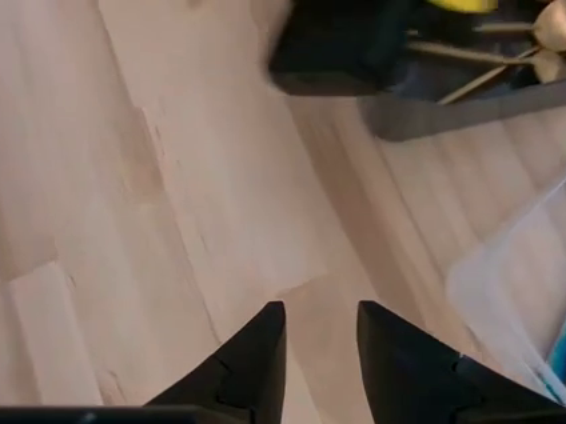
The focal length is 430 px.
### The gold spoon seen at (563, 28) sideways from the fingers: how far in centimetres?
For the gold spoon seen at (563, 28): 20 centimeters right.

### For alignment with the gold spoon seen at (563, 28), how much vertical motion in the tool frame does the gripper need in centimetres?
Jog 9 centimeters up.

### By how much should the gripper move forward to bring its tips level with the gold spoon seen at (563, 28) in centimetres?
The gold spoon seen at (563, 28): 26 centimeters.

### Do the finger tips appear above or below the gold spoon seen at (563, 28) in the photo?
In the photo, the finger tips are below the gold spoon seen at (563, 28).

